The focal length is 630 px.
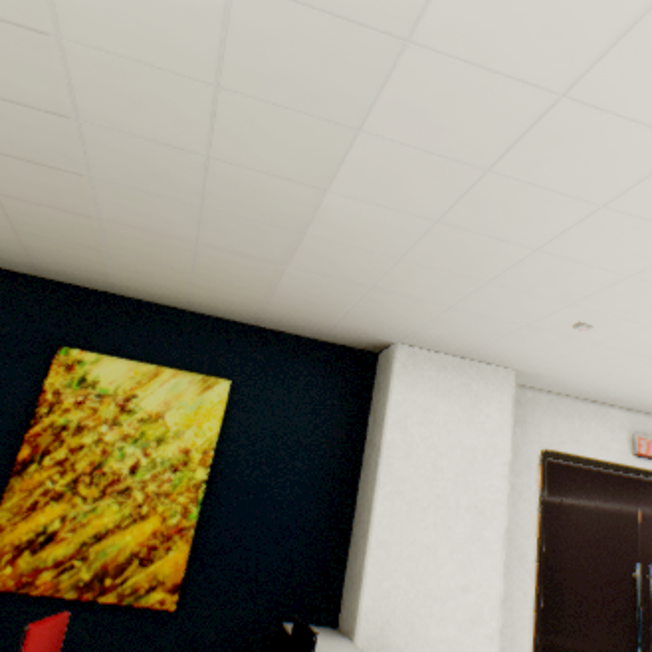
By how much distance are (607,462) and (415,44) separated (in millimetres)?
4617

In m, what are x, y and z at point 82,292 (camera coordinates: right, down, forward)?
(-1.70, -0.28, 4.71)

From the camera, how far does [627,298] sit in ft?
10.3

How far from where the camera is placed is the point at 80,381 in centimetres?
454

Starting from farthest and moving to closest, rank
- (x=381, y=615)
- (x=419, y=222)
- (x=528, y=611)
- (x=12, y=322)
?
(x=528, y=611), (x=12, y=322), (x=381, y=615), (x=419, y=222)

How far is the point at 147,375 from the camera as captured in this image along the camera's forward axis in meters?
4.64

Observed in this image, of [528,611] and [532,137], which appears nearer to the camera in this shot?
[532,137]

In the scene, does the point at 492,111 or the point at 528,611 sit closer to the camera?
the point at 492,111

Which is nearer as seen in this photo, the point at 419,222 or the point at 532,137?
the point at 532,137

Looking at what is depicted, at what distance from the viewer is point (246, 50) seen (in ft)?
6.15

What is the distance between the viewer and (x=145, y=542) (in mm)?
4415

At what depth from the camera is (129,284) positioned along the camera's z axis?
4.46 m

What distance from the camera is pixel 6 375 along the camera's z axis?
4490 millimetres

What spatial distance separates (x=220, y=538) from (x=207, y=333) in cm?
138

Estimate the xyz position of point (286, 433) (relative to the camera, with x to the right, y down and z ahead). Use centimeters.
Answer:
(-26, 74, 480)

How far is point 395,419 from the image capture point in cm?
458

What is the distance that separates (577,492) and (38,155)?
15.3 feet

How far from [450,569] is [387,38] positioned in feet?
12.2

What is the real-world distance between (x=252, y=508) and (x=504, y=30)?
3780 mm

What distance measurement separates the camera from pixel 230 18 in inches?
69.1

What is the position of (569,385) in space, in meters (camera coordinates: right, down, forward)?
(1.98, 0.46, 5.03)

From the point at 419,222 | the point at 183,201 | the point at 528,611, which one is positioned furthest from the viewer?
the point at 528,611

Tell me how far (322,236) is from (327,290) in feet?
2.55
